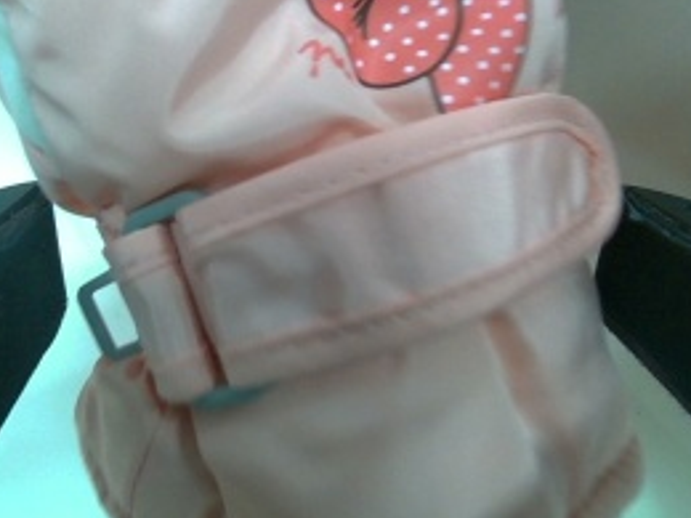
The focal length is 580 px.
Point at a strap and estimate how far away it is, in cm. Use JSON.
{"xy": [365, 248], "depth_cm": 6.2}
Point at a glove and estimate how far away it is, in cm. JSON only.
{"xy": [272, 65], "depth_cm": 6.2}
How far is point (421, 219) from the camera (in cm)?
6.3
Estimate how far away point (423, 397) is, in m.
0.066
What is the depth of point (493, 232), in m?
0.066
